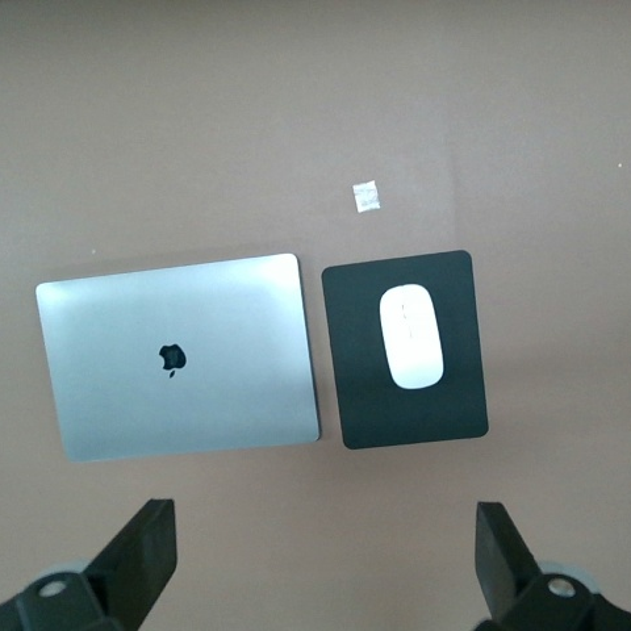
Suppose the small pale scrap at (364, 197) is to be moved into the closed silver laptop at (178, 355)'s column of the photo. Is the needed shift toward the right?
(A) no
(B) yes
A
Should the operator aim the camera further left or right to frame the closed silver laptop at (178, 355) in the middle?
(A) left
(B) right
A
